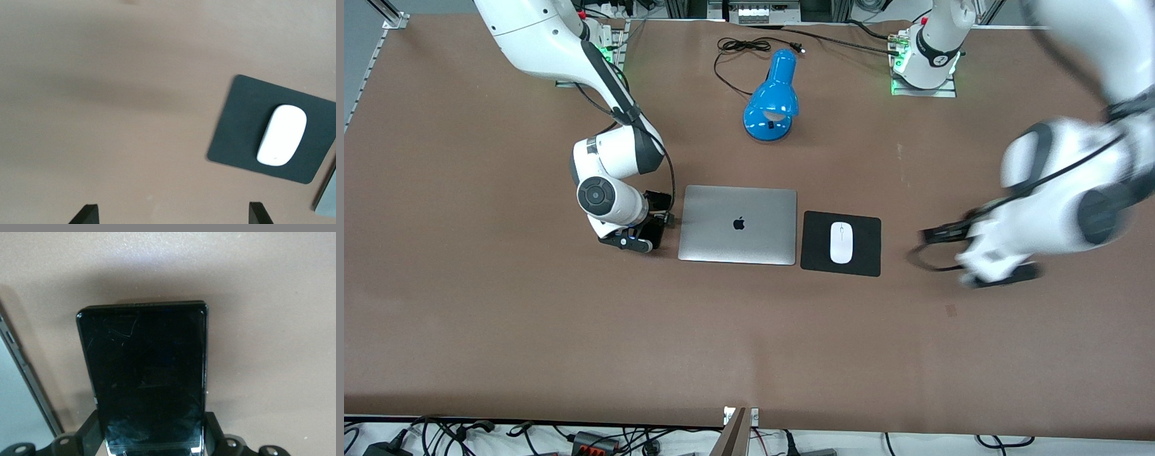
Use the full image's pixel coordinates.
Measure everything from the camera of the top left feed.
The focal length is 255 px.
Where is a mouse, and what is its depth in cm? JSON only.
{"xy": [282, 134], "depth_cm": 41.3}
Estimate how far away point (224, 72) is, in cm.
39.7
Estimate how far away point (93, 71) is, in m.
0.393
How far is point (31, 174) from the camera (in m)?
0.458
